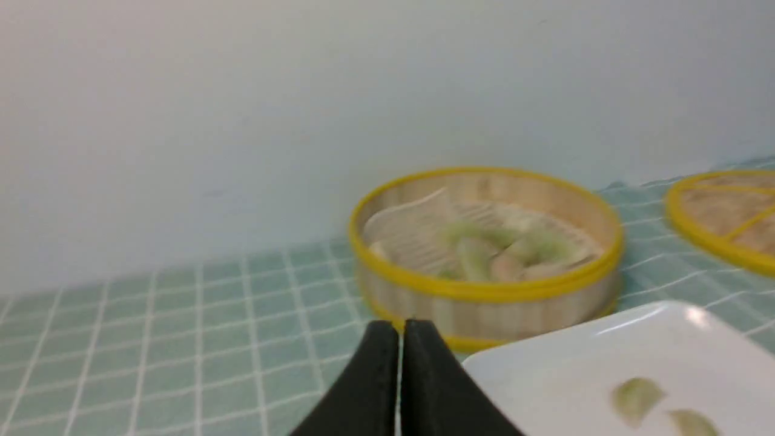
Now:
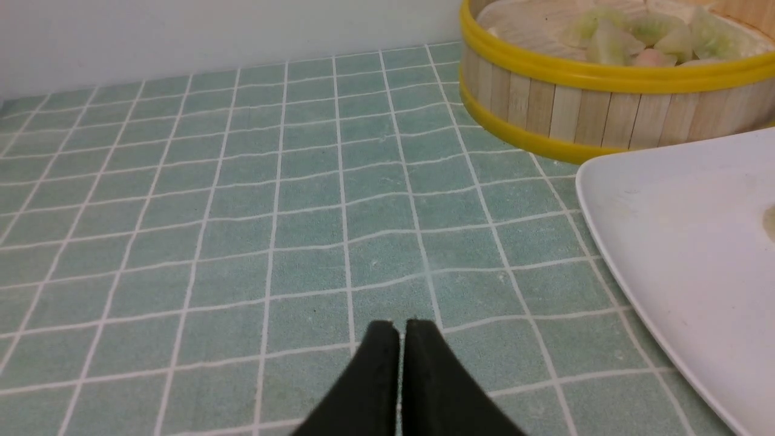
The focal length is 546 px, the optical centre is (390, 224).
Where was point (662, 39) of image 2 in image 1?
[511, 246]
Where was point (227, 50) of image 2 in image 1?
[145, 256]
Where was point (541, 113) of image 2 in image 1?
[425, 314]
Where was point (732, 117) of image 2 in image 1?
[568, 312]
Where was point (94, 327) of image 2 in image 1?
out of view
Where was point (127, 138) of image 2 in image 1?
[45, 353]
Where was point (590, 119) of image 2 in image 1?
[463, 319]
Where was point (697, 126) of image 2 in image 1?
[547, 321]
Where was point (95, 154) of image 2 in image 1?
[13, 371]
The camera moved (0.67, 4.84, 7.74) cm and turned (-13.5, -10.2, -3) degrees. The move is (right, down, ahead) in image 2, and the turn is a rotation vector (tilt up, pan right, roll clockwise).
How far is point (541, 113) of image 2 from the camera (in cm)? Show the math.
Same point in image 1: (425, 314)
Lens distortion: small
With the camera's turn undone = (425, 314) rotated by (13.5, 10.2, 3) degrees = (523, 189)
Shift in y = 189 - 113 = 76 px
Pixels from centre = 189 - 224 = -35 px
Depth = (focal length * move down - pixels from centre * move ahead) / shift = (546 * 4.84 - (-35) * 7.74) / 76 = (2642.64 - (-270.9)) / 76 = 2913.54 / 76 = 38.3 cm
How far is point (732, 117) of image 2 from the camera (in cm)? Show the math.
Same point in image 1: (568, 312)
Lens distortion: small
With the camera's turn undone = (568, 312) rotated by (13.5, 10.2, 3) degrees = (679, 196)
Shift in y = 196 - 117 = 79 px
Pixels from centre = 196 - 224 = -28 px
Depth = (focal length * move down - pixels from centre * move ahead) / shift = (546 * 4.84 - (-28) * 7.74) / 79 = (2642.64 - (-216.72)) / 79 = 2859.36 / 79 = 36.2 cm
